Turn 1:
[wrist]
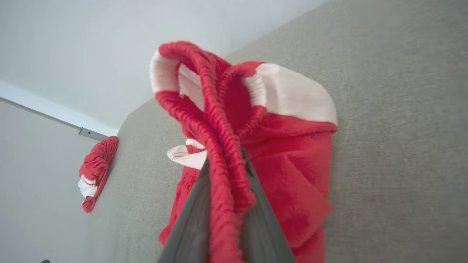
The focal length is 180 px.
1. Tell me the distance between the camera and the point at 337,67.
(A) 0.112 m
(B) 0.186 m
B
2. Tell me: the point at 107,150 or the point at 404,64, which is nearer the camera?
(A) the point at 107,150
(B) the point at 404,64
B
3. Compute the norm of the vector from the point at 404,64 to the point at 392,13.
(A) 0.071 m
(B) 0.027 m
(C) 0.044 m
A
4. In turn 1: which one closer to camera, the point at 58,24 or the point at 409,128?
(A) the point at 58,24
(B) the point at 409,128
B
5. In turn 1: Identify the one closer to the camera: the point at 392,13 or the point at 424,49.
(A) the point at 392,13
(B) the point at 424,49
B
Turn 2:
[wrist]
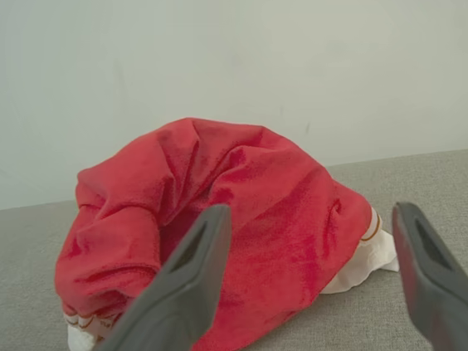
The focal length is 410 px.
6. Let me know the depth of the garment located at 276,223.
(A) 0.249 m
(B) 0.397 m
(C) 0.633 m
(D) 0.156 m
A
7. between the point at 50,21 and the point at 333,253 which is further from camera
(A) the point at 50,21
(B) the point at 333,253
A
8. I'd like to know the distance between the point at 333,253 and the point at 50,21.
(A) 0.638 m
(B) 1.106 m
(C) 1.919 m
A
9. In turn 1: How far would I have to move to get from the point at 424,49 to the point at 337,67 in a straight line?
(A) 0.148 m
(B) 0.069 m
B
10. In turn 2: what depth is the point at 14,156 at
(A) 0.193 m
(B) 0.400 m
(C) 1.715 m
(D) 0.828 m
D
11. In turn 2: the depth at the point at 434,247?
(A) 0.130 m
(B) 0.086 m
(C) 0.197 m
B
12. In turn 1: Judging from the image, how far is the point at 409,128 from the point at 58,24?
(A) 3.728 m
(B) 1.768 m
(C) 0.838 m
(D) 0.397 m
C
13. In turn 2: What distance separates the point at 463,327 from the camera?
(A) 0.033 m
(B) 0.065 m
B
